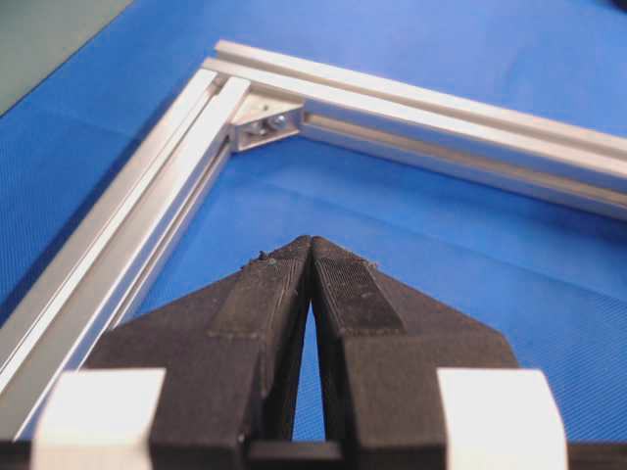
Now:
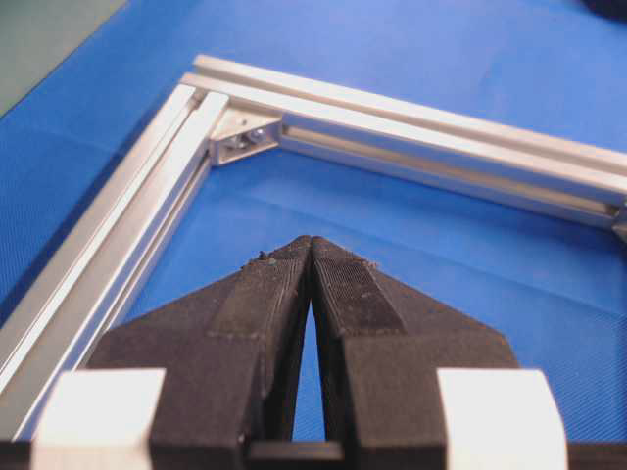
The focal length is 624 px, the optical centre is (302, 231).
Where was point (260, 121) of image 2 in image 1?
[281, 107]
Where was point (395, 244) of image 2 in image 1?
[415, 234]
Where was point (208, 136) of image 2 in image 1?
[228, 121]
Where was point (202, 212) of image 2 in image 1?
[220, 199]
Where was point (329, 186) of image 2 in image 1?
[349, 175]
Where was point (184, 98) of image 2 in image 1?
[205, 83]
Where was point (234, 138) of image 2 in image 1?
[255, 124]
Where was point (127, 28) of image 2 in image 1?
[146, 14]
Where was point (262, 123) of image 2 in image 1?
[283, 109]
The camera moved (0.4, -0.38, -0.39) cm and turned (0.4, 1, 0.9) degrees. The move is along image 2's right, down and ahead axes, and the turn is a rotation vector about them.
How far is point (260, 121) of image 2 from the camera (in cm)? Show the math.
Same point in image 1: (281, 107)
Lens distortion: small
With the camera's turn undone = (281, 107) rotated by (-0.4, -1, -0.9) degrees = (268, 112)
Disparity in y = 112 - 121 = -9 px, too small to triangulate
Estimated depth ~ 32.7 cm
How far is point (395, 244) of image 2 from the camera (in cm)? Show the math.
Same point in image 1: (415, 234)
Lens distortion: small
With the camera's turn undone = (415, 234) rotated by (-0.4, -1, -0.9) degrees = (404, 237)
Disparity in x = 404 - 395 = 9 px, too small to triangulate
Estimated depth ~ 30.5 cm
